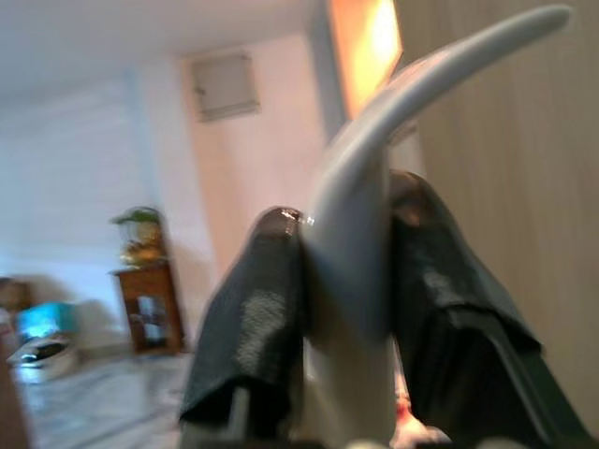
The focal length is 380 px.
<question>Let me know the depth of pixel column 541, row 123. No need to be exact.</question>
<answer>80 centimetres.</answer>
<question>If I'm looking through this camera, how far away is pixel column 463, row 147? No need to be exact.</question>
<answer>81 centimetres.</answer>
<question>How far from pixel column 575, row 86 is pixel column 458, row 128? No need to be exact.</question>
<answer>25 centimetres.</answer>
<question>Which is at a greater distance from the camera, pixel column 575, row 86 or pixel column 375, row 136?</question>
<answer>Pixel column 575, row 86.</answer>
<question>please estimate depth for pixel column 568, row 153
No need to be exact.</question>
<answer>80 centimetres.</answer>
